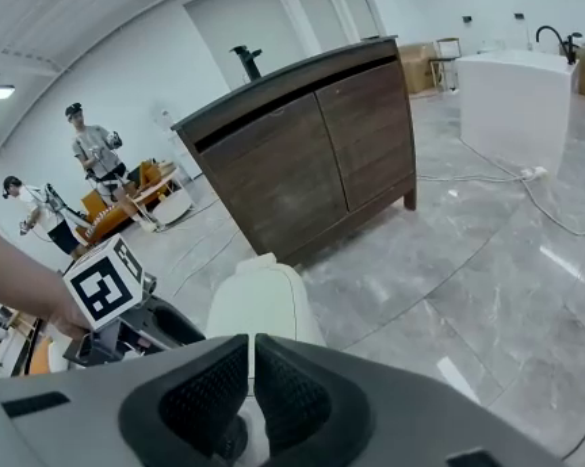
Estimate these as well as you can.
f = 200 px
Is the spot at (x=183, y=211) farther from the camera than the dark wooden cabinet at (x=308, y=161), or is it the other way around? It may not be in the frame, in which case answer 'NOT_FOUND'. the spot at (x=183, y=211)
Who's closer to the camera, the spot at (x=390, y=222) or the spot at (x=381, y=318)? the spot at (x=381, y=318)
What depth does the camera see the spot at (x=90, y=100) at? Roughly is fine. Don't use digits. one hundred eighty-seven centimetres
